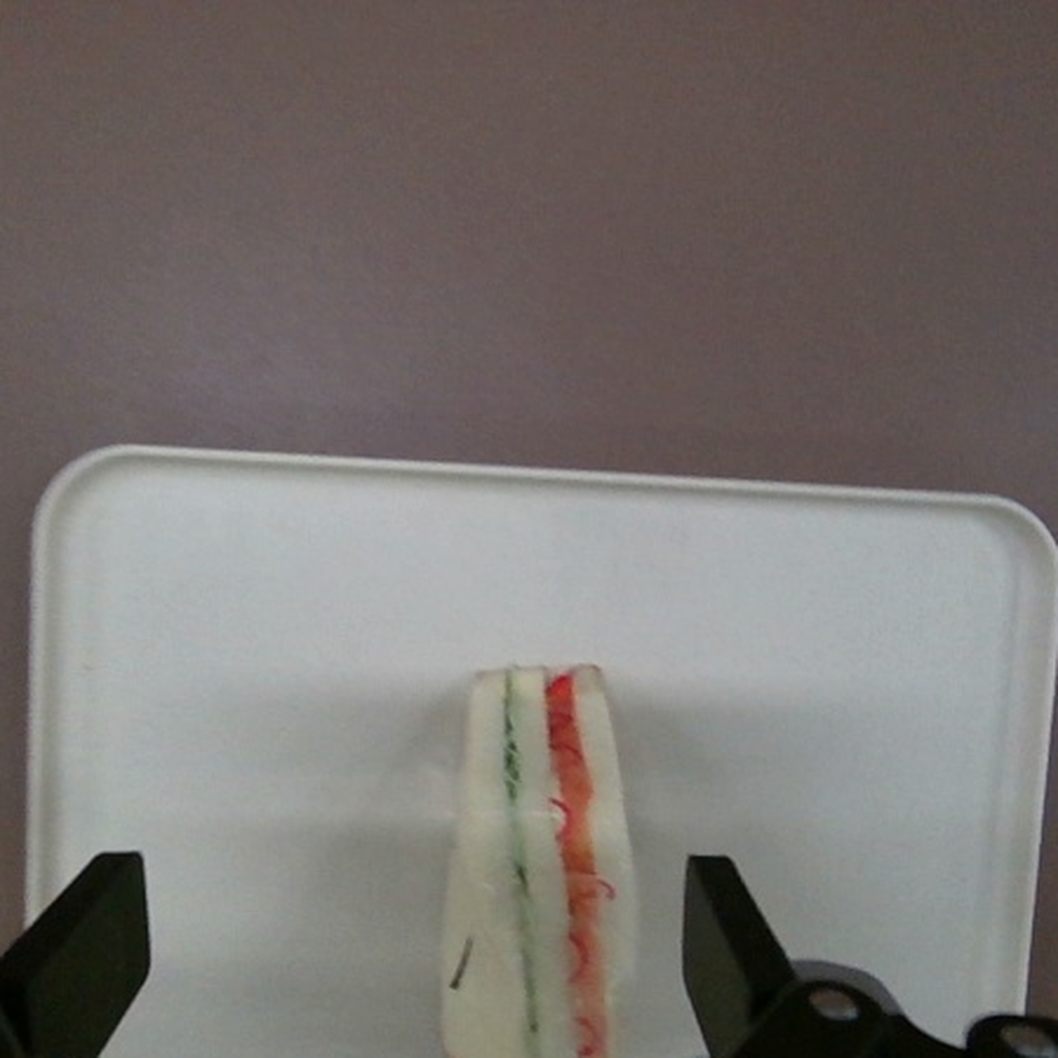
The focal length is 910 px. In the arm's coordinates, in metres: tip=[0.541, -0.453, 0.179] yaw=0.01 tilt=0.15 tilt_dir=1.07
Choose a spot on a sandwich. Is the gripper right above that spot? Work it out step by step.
Sandwich: pixel (539, 918)
Spot straight below the gripper: (420, 701)
Gap right in the image ≈ 0.031 m
Gap up in the image ≈ -0.041 m
Image right, in the arm's axes = (cos(yaw), sin(yaw)) = (cos(0.01), sin(0.01)) = (1.000, 0.010)
Image up, in the arm's axes = (-sin(yaw), cos(yaw)) = (-0.010, 1.000)
Move = gap right * image right + gap up * image up = 0.031 * (1.000, 0.010) + (-0.041) * (-0.010, 1.000) = (0.031, -0.041) m
Target = tip + move = (0.541, -0.453) + (0.031, -0.041) = (0.572, -0.494) m
Distance to move = sqrt(0.031^2 + (-0.041)^2) = 0.051 m
Lined up (within 0.02 m)? 0.051 >= 0.02, so no
